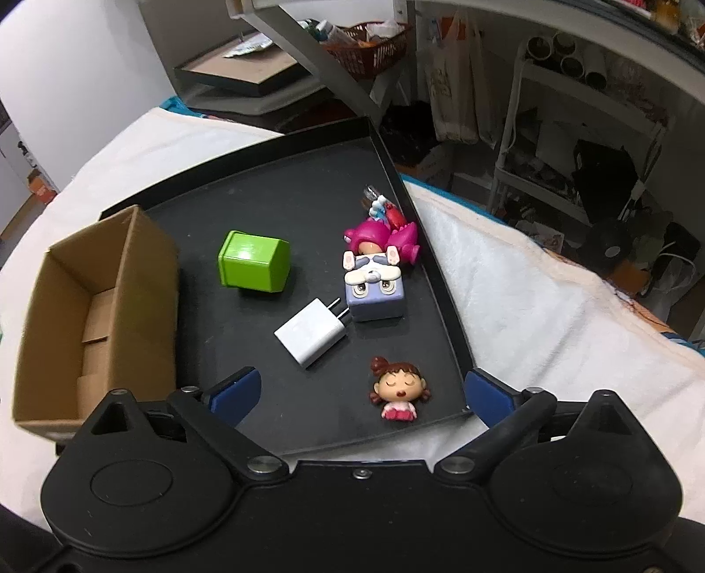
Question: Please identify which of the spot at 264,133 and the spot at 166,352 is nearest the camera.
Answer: the spot at 166,352

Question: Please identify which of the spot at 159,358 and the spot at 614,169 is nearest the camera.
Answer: the spot at 159,358

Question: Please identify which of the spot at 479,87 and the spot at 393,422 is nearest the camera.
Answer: the spot at 393,422

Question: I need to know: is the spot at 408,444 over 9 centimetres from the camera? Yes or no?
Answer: yes

